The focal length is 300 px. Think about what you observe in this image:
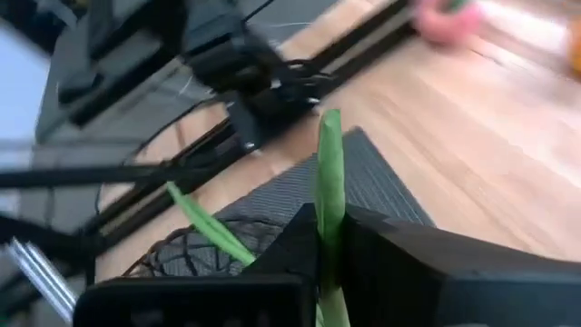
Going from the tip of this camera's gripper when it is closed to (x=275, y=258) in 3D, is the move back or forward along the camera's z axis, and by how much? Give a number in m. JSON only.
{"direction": "back", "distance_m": 0.044}

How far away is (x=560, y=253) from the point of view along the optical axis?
22.9cm

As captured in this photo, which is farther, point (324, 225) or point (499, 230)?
point (499, 230)

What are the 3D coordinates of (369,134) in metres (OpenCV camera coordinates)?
(0.091, -0.035, 0.362)

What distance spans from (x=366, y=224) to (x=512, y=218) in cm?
24.9

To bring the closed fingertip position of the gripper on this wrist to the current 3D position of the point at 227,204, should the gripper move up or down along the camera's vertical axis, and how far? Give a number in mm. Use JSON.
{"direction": "down", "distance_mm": 38}

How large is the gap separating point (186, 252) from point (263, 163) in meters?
0.16

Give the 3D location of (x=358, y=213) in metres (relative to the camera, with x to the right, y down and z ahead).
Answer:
(0.019, 0.015, 0.092)

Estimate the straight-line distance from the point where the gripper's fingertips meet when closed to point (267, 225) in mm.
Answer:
257

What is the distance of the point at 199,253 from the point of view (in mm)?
377

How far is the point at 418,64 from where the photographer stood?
0.39 m

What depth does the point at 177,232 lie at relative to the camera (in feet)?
1.36

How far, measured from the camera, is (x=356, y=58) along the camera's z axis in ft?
1.39

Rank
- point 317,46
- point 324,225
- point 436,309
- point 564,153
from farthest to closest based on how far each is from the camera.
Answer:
point 317,46, point 564,153, point 324,225, point 436,309

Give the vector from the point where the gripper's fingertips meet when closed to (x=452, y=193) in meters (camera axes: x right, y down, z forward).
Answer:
(0.143, 0.011, 0.177)

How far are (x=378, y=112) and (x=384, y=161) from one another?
2.92 inches

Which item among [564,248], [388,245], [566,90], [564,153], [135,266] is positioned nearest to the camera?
[388,245]

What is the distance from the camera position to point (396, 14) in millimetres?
430

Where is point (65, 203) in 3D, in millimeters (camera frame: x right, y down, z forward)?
(-422, 73, 533)

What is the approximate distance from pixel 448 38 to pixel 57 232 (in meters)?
0.59

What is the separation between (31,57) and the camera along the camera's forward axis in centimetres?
264.5

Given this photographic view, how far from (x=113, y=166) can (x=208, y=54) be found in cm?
19.7

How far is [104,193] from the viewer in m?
0.54

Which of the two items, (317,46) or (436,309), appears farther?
(317,46)

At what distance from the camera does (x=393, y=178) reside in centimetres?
31.9

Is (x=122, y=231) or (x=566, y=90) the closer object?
(x=566, y=90)

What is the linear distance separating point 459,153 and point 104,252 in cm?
51.6
